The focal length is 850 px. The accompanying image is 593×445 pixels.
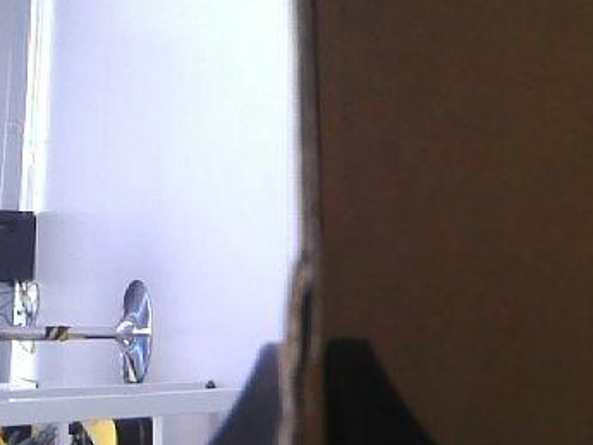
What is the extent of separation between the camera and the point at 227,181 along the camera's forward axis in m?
2.046

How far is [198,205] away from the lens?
7.207ft

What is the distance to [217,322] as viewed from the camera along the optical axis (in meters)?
2.054

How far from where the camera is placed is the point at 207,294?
6.968 ft

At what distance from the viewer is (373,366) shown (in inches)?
4.22

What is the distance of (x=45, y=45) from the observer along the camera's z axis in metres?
3.730

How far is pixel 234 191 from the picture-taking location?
2.014 metres

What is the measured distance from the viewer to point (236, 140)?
6.618 feet
